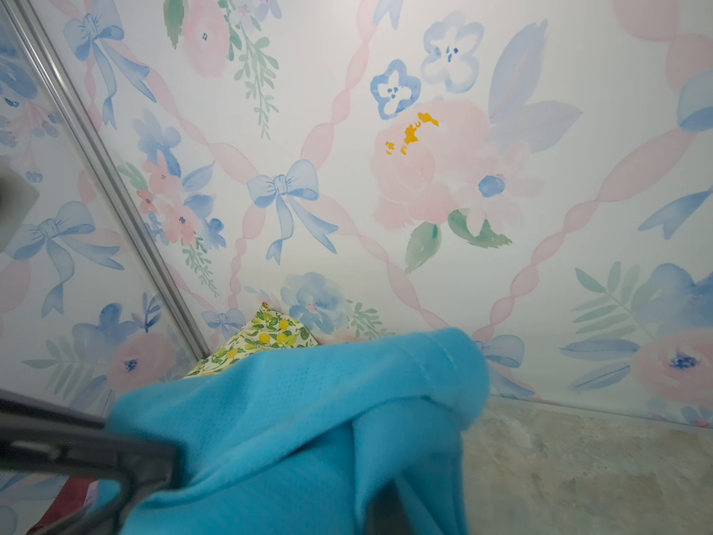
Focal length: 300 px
1. Determine whether pixel [2, 312] is positioned at a distance of less than 350 millimetres from the camera.
no
2. How far from pixel [207, 345] is pixel [535, 113]?
Somewhere around 842 millimetres.
3. Which one is more distant from the lens: pixel [535, 113] or pixel [64, 119]?
Pixel [64, 119] is farther.
4. From pixel [64, 119], how far is pixel [622, 297]?
Roughly 962 millimetres in a straight line.
5. Please give distance of pixel [370, 216] from pixel [2, 312].
approx 628 millimetres
6. What's the distance from my viewpoint to pixel [618, 494]?
Its depth is about 362 millimetres.
